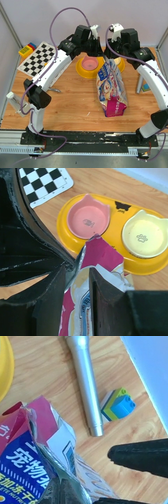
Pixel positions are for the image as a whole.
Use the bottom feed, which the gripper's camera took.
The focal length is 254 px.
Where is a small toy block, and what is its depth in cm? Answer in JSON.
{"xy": [118, 406], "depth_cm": 48.8}
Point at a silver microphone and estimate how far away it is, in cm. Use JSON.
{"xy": [85, 370], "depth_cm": 49.3}
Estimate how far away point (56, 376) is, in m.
0.494
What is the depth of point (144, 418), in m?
0.621
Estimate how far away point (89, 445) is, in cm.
52.8
